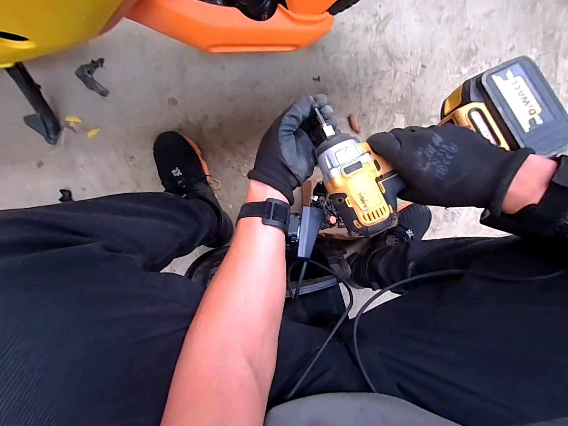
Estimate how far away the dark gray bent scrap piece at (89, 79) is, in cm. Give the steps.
Endpoints: (103, 57), (103, 97)
True span ≈ 8.7 cm
Apparent span = 97 - 57 = 40 px
Focal length ≈ 250 px
Distance from the camera = focal length · true span / apparent span = 250 · 8.7 / 40 = 54.4 cm
